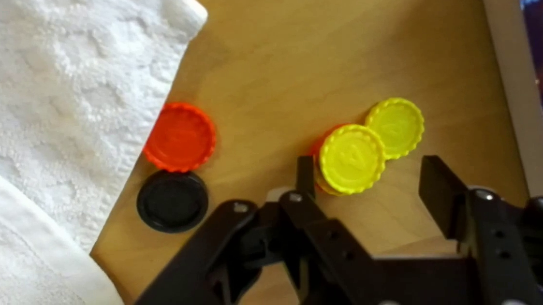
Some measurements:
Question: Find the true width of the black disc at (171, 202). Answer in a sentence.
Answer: The width across the black disc at (171, 202) works out to 0.031 meters.

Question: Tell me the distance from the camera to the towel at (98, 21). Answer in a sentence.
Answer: The camera sees the towel at (98, 21) at a depth of 0.116 meters.

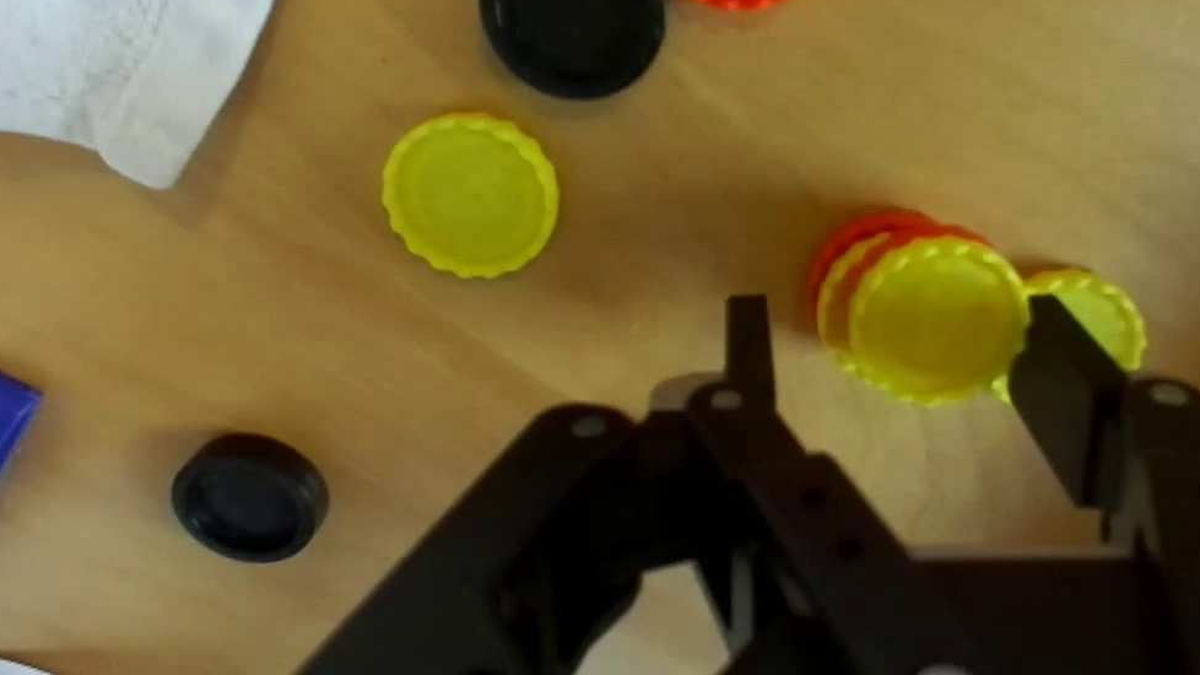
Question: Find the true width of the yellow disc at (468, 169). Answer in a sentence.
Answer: The width across the yellow disc at (468, 169) works out to 0.032 meters.

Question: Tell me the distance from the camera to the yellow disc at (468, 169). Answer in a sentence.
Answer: The camera sees the yellow disc at (468, 169) at a depth of 0.165 meters.

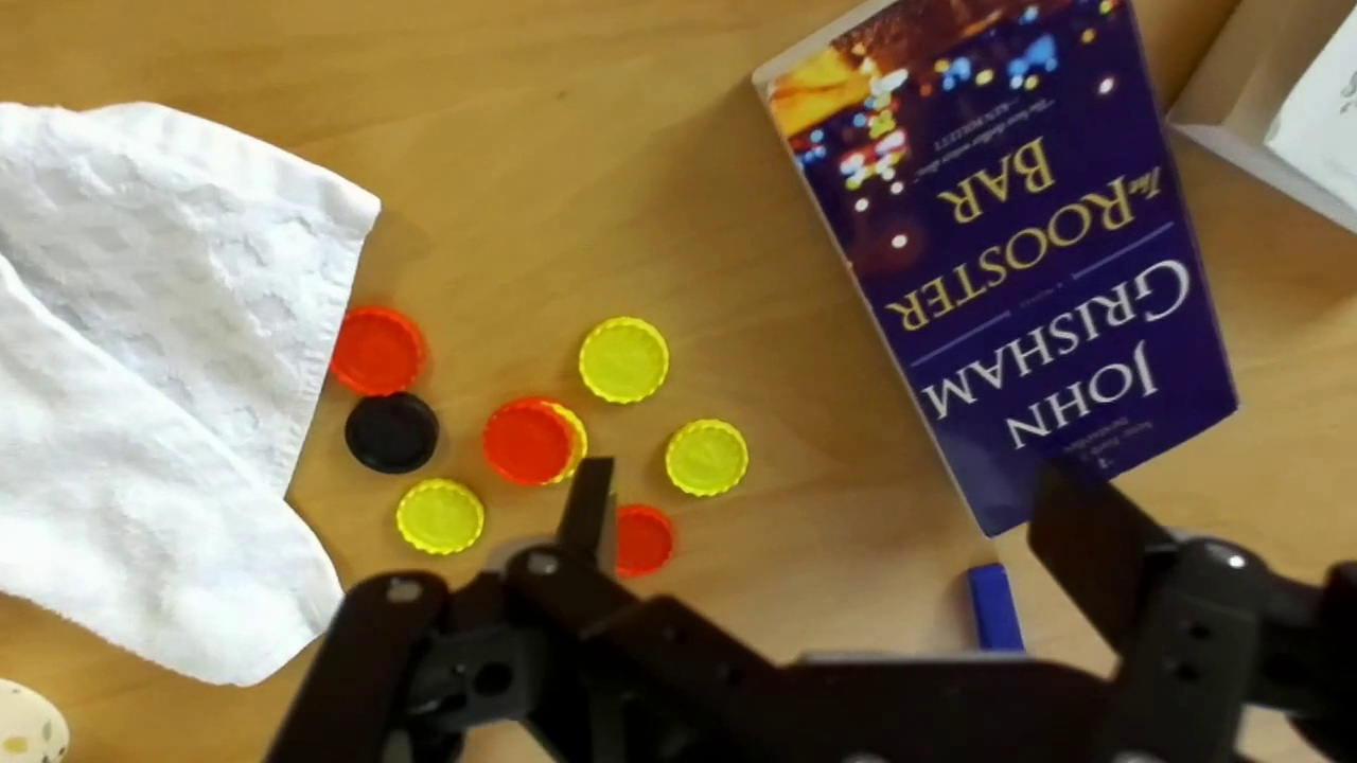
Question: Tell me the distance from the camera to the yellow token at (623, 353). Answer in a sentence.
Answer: The camera sees the yellow token at (623, 353) at a depth of 0.277 meters.

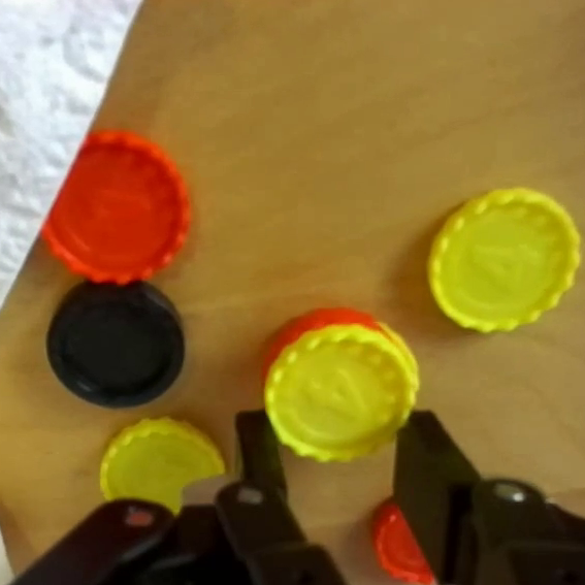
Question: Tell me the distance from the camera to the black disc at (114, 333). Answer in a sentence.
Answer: The camera sees the black disc at (114, 333) at a depth of 0.171 meters.

